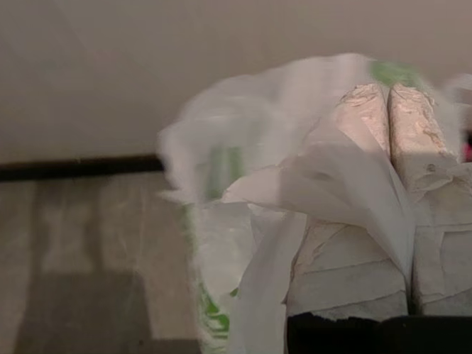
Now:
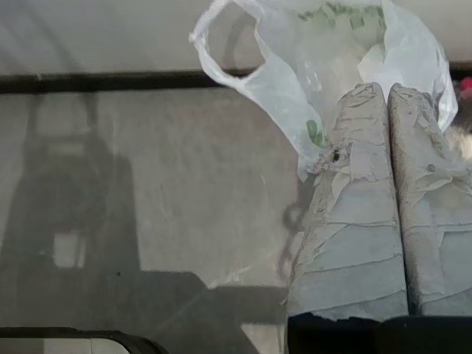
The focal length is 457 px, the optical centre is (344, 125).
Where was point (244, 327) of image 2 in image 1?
out of view
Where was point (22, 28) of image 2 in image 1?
[70, 116]
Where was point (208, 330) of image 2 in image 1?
out of view
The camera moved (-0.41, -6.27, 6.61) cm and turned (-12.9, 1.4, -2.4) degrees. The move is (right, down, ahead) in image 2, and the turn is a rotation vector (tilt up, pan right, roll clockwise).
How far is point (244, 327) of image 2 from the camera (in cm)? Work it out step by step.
In image 1: out of view, so can't triangulate
Depth ≈ 63.5 cm
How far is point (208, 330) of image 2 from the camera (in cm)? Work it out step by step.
In image 1: out of view, so can't triangulate
Depth ≈ 63.5 cm
